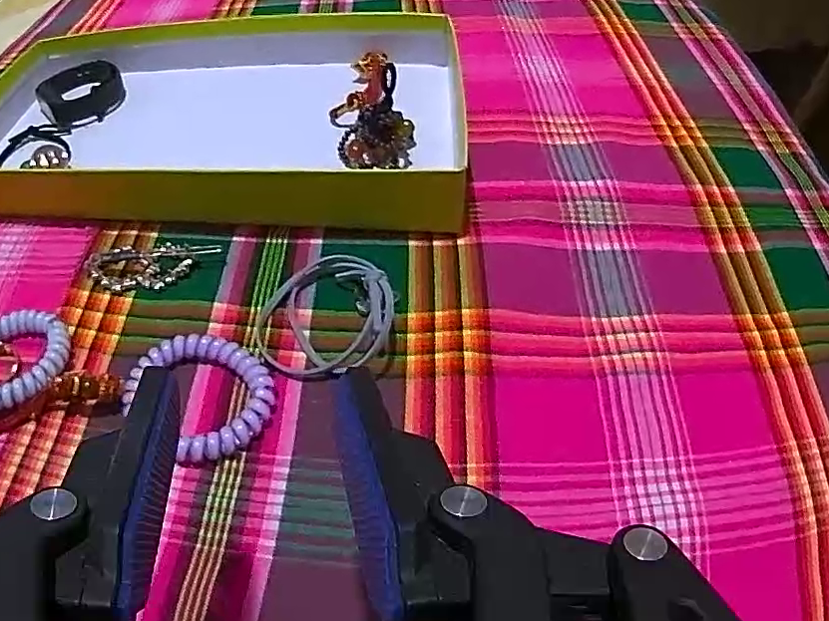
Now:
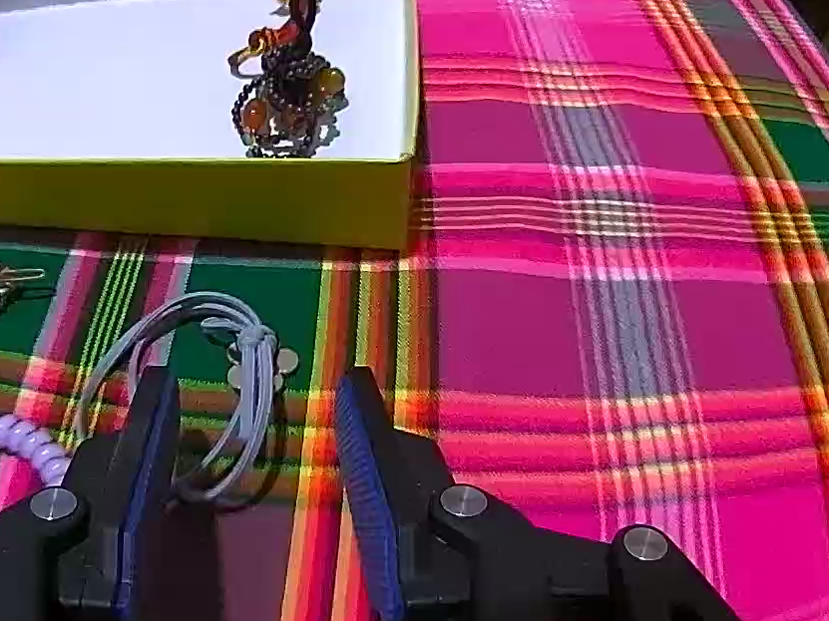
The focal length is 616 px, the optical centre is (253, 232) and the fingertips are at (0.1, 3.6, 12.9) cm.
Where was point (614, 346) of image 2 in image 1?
[598, 287]
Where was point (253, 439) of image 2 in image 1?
[380, 336]
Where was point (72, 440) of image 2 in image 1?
[254, 349]
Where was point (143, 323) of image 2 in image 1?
[295, 278]
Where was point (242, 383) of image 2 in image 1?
[369, 306]
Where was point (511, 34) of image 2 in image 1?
[526, 95]
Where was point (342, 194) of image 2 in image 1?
[422, 194]
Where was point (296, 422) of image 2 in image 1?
[401, 331]
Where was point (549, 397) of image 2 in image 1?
[557, 315]
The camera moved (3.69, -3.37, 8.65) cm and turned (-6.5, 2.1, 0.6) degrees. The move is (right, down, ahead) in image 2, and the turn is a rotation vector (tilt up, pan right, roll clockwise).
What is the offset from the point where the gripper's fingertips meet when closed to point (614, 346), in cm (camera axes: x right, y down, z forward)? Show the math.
Same point in image 1: (598, 287)
Lens distortion: significant, but it mostly cancels in the depth
With the camera's turn undone = (598, 287) rotated by (6.5, -2.1, -0.6) degrees = (568, 213)
Shift in y = 213 - 346 = -133 px
Pixels from centre = 213 - 232 = -19 px
Depth = (focal length * move down - pixels from centre * move ahead) / shift = (616 * (-3.37) - (-19) * 8.65) / (-133) = (-2075.92 - (-164.35)) / (-133) = -1911.57 / (-133) = 14.4 cm
Right of the camera: about 9.8 cm
Down from the camera: about 3.1 cm
From the fingertips = (right, down, depth) - fingertips = (9.8, 3.1, 14.4) - (0.1, 3.6, 12.9) = (9.7, -0.5, 1.5) cm
Between the fingers? no
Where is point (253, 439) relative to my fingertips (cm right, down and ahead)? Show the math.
Same point in image 1: (380, 336)
Lens distortion: small
With the camera's turn undone = (380, 336) rotated by (6.5, -2.1, -0.6) degrees = (356, 264)
Shift in y = 264 - 439 = -175 px
Pixels from centre = 264 - 232 = 32 px
Depth = (focal length * move down - pixels from centre * move ahead) / shift = (616 * (-3.37) - 32 * 8.65) / (-175) = (-2075.92 - 276.8) / (-175) = -2352.72 / (-175) = 13.4 cm
Right of the camera: about 0.0 cm
Down from the camera: about 4.7 cm
From the fingertips = (right, down, depth) - fingertips = (0.0, 4.7, 13.4) - (0.1, 3.6, 12.9) = (-0.1, 1.1, 0.5) cm
Between the fingers? maybe
